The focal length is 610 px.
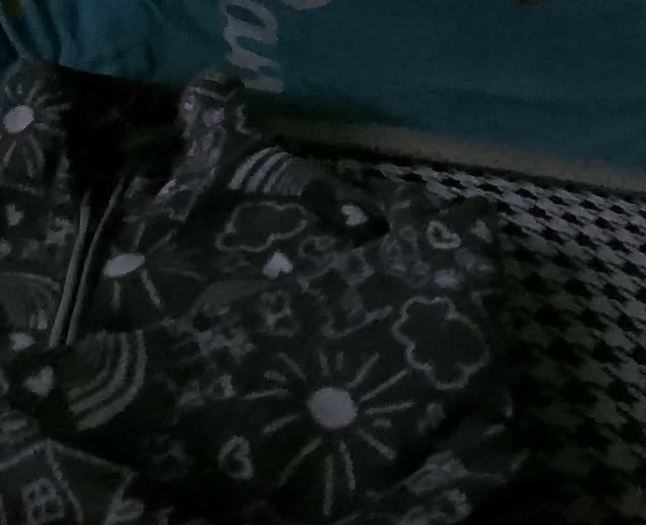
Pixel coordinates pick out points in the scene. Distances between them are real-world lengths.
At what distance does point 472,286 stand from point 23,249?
0.199 metres

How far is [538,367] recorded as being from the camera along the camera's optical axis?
0.265 metres

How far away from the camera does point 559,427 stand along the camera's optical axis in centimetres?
24.1

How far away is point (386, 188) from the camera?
12.40 inches

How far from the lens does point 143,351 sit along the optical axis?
0.721ft

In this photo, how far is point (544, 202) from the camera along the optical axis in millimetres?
383

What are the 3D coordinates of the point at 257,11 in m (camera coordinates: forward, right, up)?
(0.366, -0.040, 0.162)

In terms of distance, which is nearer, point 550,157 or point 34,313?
point 34,313

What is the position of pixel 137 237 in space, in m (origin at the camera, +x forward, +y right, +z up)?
(0.277, -0.086, 0.014)

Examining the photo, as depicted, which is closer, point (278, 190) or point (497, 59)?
point (278, 190)

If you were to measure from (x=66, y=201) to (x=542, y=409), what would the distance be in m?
0.240

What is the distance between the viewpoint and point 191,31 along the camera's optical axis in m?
0.364

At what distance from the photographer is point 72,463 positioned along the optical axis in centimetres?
17.1

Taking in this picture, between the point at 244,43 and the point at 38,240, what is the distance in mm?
185

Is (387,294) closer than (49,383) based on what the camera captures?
No

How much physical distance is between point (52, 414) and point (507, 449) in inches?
5.85

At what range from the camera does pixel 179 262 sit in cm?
26.6

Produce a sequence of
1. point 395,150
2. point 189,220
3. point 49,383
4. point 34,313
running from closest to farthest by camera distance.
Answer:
1. point 49,383
2. point 34,313
3. point 189,220
4. point 395,150

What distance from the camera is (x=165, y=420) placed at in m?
0.196

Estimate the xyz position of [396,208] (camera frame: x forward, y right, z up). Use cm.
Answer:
(29.7, 3.6, 2.7)

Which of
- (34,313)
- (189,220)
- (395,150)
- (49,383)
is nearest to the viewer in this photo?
(49,383)

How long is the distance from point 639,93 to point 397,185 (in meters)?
0.256

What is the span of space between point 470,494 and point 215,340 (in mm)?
110
